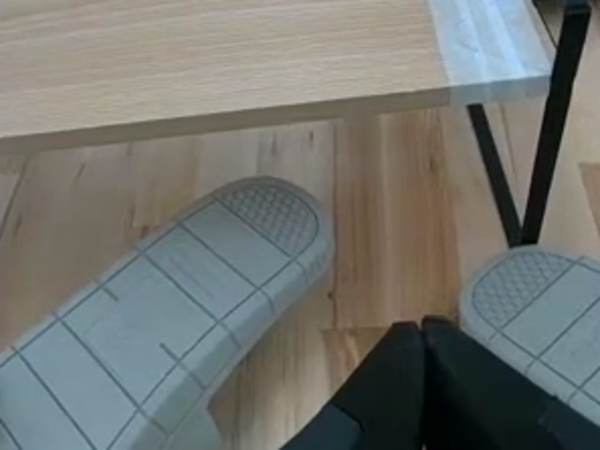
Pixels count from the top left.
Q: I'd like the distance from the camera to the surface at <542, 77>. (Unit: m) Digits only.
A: 0.27
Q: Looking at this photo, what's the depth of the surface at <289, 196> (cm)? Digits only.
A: 35
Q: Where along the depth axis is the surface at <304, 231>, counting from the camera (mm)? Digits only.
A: 333
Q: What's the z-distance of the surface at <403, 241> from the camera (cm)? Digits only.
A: 40
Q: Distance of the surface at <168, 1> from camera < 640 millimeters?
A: Yep
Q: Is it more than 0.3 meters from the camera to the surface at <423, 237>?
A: Yep
